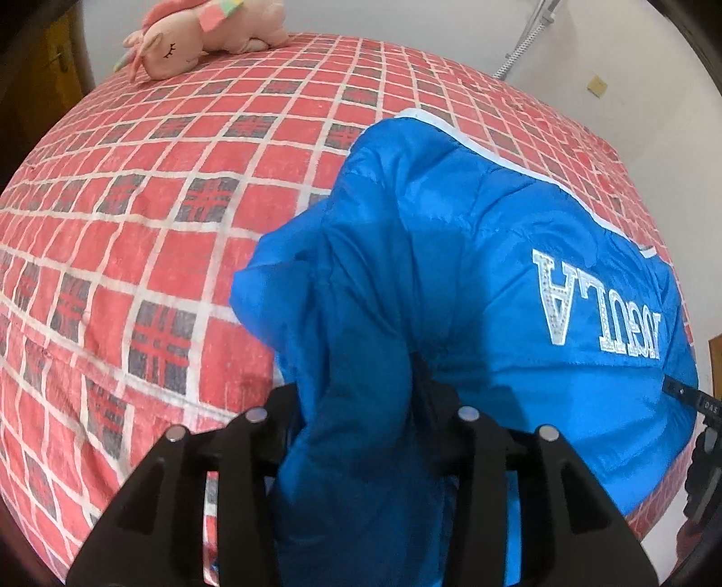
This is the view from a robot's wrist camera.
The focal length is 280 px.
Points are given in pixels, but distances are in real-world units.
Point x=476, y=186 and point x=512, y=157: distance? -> 209 mm
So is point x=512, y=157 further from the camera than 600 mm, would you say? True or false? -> false
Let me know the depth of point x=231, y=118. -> 207 mm
